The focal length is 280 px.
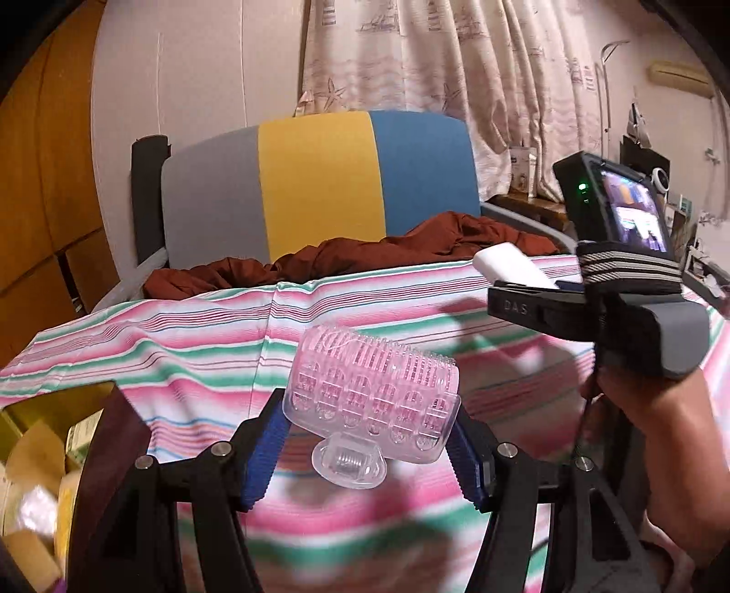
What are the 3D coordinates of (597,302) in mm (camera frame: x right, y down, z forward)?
(109, -8, 95)

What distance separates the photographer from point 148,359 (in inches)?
9.00

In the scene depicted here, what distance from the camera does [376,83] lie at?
813mm

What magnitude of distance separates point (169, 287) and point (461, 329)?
0.461 m

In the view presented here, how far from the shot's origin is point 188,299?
338 millimetres

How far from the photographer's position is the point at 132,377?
0.214 meters

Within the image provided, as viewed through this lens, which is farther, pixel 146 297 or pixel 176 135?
pixel 176 135

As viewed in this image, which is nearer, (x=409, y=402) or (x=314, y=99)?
(x=409, y=402)

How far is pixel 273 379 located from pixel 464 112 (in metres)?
1.188

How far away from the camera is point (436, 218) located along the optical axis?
22.27 inches

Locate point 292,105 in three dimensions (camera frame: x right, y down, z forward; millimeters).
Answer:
(-279, -845, 844)

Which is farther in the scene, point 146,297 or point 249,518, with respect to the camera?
point 146,297

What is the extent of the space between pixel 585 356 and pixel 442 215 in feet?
1.498

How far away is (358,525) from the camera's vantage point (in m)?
0.116

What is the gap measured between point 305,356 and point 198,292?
428 mm

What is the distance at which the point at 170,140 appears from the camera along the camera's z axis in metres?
0.777

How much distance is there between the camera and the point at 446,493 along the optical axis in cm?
12.6

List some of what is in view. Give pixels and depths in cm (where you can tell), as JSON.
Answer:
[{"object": "white sponge", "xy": [507, 265], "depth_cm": 23.0}, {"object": "clear pink hair roller", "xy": [372, 395]}, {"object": "striped tablecloth", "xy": [183, 361], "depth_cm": 22.6}]
